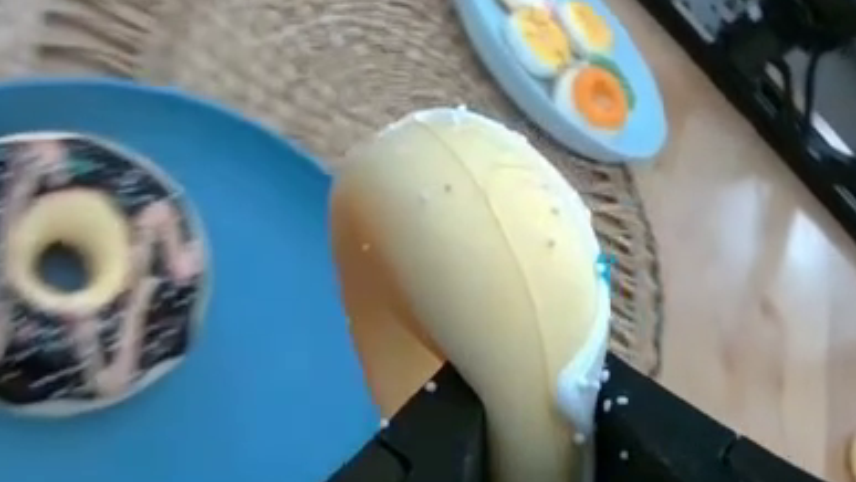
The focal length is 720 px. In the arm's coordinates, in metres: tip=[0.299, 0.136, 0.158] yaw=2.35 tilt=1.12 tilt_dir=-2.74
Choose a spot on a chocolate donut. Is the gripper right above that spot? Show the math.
Chocolate donut: pixel (43, 270)
Where the gripper would land: (523, 368)
Offset right in the image ~ -0.063 m
Offset up in the image ~ 0.063 m
Image right, in the arm's axes = (cos(yaw), sin(yaw)) = (cos(2.35), sin(2.35)) = (-0.703, 0.711)
Image up, in the arm's axes = (-sin(yaw), cos(yaw)) = (-0.711, -0.703)
Move = offset right * image right + offset up * image up = -0.063 * (-0.703, 0.711) + 0.063 * (-0.711, -0.703) = (-0.001, -0.089) m
New position = tip + move = (0.299, 0.136) + (-0.001, -0.089) = (0.298, 0.047) m
Length of the move = sqrt((-0.001)**2 + (-0.089)**2) = 0.089 m
Lined up (within 0.02 m)? 0.089 >= 0.02, so no
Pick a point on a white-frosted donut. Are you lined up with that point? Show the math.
White-frosted donut: pixel (474, 284)
Where the gripper would land: (523, 368)
Offset right in the image ~ -0.022 m
Offset up in the image ~ -0.002 m
Image right, in the arm's axes = (cos(yaw), sin(yaw)) = (cos(2.35), sin(2.35)) = (-0.703, 0.711)
Image up, in the arm's axes = (-sin(yaw), cos(yaw)) = (-0.711, -0.703)
Move = offset right * image right + offset up * image up = -0.022 * (-0.703, 0.711) + (-0.002) * (-0.711, -0.703) = (0.017, -0.014) m
New position = tip + move = (0.299, 0.136) + (0.017, -0.014) = (0.316, 0.122) m
Length of the move = sqrt(0.017**2 + (-0.014)**2) = 0.022 m
Lined up (within 0.02 m)? 0.022 >= 0.02, so no
